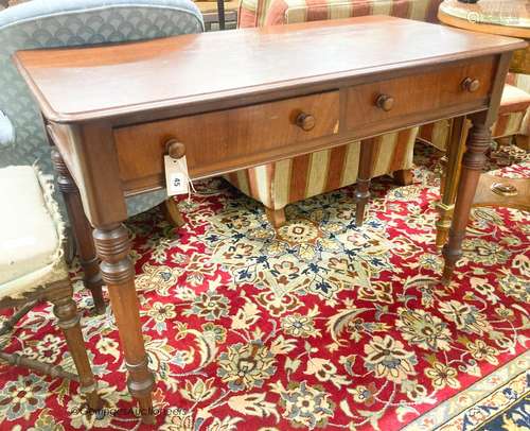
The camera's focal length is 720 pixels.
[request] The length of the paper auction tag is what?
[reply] 0.07 metres
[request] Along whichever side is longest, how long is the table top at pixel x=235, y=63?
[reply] 1.12 metres
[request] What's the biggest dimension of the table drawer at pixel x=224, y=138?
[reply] 0.47 metres
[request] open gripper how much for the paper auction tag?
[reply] 0.04 metres
